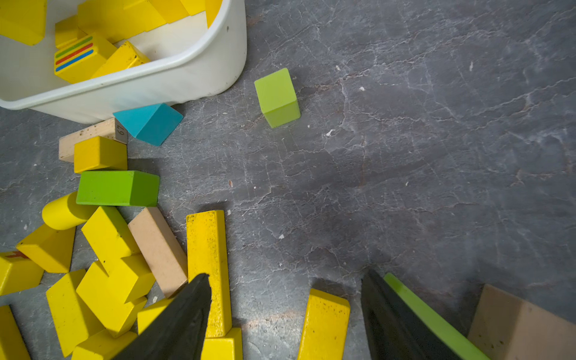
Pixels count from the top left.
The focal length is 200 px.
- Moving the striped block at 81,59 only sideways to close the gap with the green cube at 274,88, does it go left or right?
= right
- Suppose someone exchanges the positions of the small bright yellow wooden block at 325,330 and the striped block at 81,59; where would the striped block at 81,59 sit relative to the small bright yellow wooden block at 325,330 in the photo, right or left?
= right
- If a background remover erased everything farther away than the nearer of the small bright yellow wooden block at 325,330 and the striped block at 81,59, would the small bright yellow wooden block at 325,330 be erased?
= no
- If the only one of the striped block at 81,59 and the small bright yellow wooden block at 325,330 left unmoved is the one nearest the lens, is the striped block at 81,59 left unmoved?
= no
